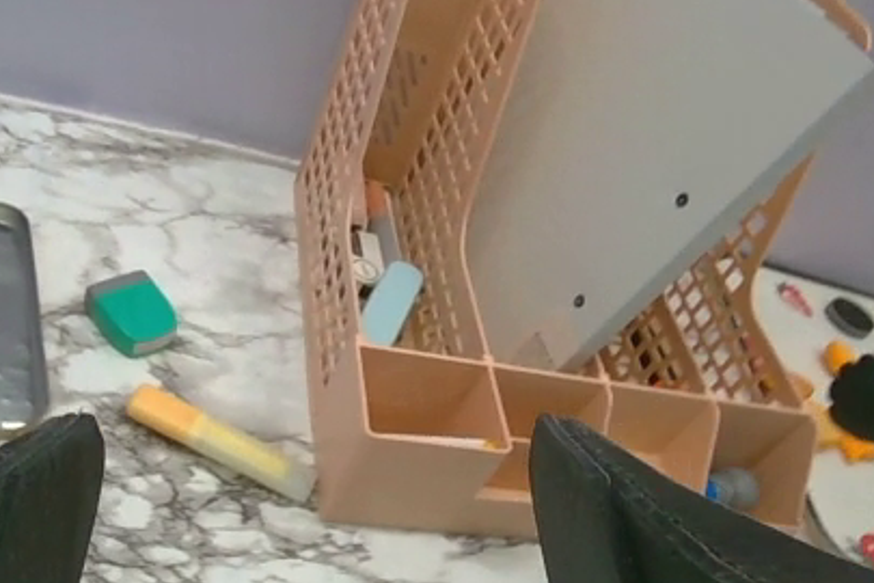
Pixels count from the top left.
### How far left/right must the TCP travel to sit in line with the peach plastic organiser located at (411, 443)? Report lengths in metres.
right by 0.038 metres

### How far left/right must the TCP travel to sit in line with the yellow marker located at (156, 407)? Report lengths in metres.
left by 0.106 metres

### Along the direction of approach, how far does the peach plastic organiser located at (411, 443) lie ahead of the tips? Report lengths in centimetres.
approx. 15.8 centimetres

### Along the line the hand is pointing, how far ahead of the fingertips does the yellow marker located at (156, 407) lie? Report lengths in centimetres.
approx. 19.9 centimetres

